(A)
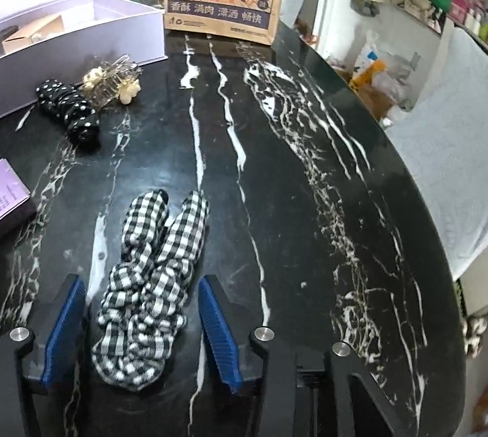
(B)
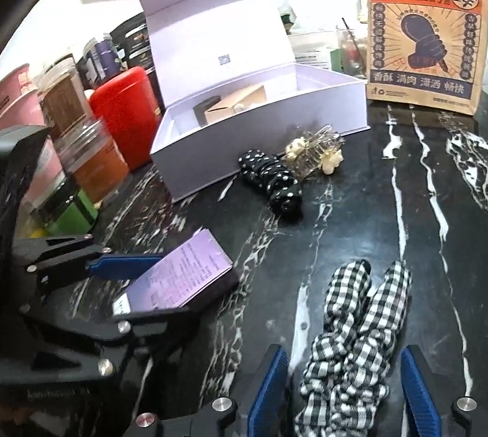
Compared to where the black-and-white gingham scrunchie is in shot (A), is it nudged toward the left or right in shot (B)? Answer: right
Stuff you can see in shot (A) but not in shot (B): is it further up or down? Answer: down
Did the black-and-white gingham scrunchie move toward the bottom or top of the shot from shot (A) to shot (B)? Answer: bottom
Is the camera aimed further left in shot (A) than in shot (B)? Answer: no
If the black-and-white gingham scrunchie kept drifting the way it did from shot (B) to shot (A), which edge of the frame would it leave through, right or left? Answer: left
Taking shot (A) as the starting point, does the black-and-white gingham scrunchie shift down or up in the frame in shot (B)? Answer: down
